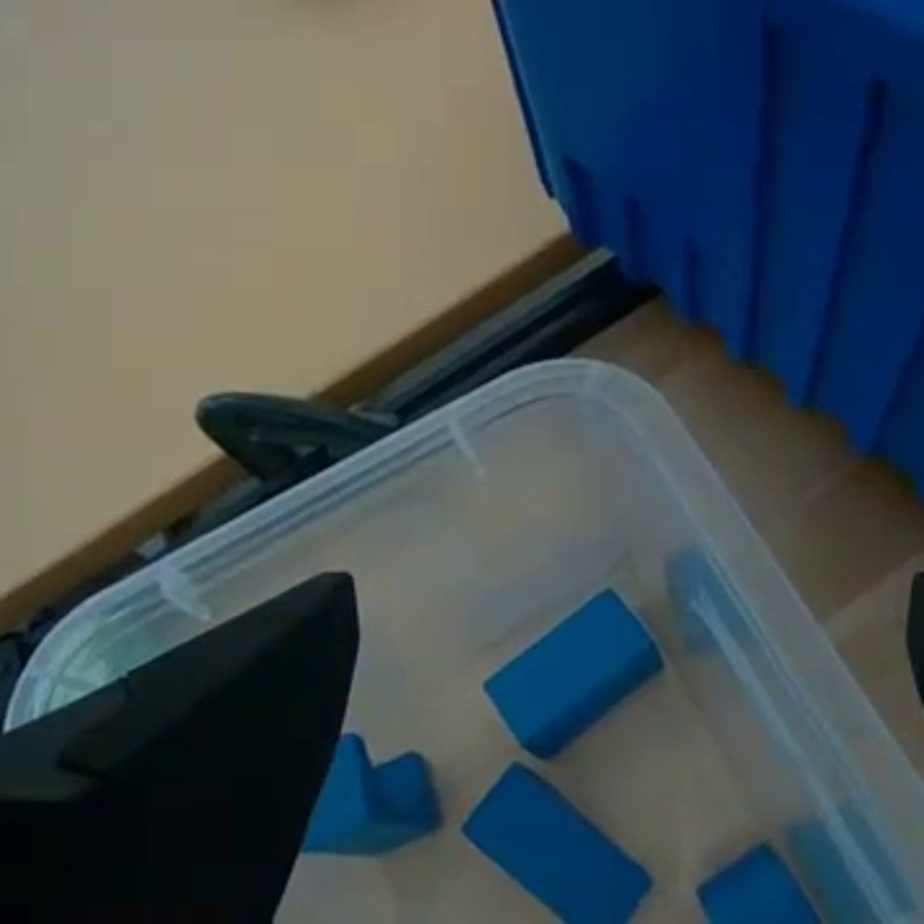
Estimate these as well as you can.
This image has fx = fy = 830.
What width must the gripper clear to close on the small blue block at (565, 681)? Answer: Approx. 3.5 centimeters
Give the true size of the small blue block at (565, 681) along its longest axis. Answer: Approx. 6.0 centimeters
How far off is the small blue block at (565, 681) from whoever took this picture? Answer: Approx. 30.0 centimeters
